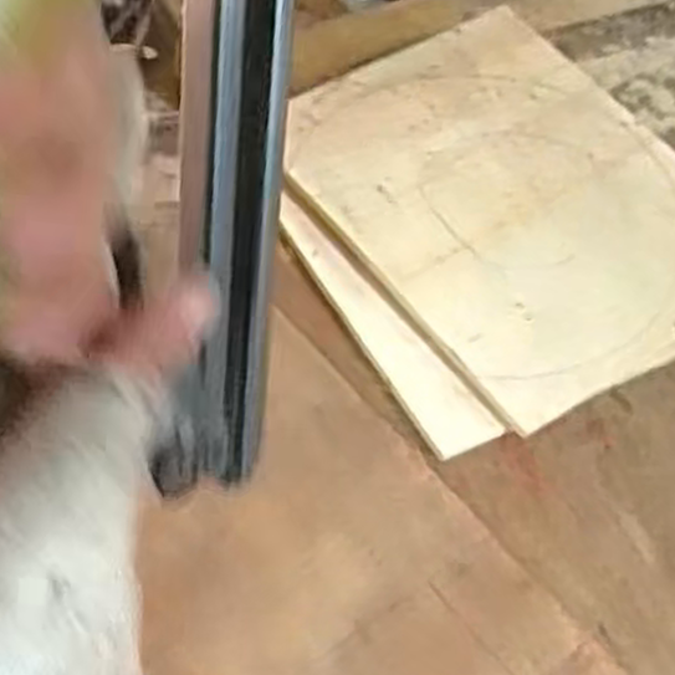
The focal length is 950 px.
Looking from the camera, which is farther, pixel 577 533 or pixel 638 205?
pixel 638 205

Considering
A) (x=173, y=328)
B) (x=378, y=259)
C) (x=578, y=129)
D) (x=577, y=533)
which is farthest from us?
(x=578, y=129)

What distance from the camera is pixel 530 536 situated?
0.738m

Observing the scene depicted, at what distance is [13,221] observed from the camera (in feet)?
0.625

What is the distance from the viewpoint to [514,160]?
0.915 metres

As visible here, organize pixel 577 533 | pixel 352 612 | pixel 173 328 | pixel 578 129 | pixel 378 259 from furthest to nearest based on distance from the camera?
pixel 578 129 > pixel 378 259 > pixel 577 533 > pixel 352 612 > pixel 173 328

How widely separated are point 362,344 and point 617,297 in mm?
215

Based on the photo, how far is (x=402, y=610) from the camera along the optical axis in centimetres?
67.9

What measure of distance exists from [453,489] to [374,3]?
0.483 m

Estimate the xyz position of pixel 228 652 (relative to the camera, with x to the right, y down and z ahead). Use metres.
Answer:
(-0.073, 0.215, 0.628)

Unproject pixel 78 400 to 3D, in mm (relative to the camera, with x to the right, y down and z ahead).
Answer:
(-52, 13, 186)

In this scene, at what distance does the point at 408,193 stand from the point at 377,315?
13.4 centimetres

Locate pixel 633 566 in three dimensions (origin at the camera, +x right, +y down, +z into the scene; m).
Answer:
(0.214, 0.173, 0.744)

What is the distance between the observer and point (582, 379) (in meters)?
0.816

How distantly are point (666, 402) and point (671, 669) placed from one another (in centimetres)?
22.2

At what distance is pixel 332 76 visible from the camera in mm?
943

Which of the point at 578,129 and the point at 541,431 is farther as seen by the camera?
the point at 578,129

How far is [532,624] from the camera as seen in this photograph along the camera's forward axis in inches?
27.32

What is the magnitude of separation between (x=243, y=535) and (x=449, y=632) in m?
0.160

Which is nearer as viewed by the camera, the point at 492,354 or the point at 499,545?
the point at 499,545

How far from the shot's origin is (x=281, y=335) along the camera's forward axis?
77.2 centimetres

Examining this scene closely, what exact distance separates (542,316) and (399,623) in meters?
0.291

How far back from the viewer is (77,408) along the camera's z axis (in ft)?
0.608
